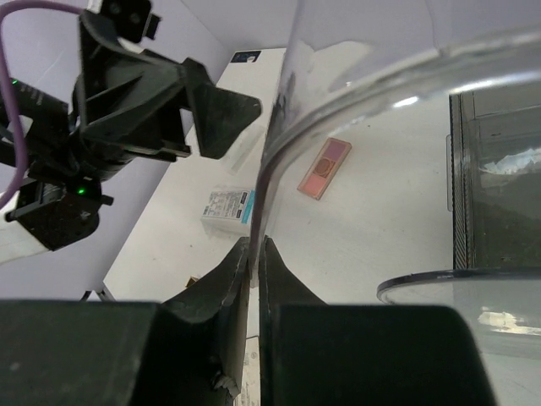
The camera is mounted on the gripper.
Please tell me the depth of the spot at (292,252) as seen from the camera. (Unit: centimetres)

The spot at (292,252) sits about 51.9 cm away.

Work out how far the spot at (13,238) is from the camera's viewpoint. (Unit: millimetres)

That's 320 mm.

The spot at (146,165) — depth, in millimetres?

I'd estimate 850 mm.

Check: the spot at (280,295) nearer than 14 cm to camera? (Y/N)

Y

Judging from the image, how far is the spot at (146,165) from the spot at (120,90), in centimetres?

About 66.9 cm.

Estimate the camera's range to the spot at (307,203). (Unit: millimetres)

Maybe 539 mm.

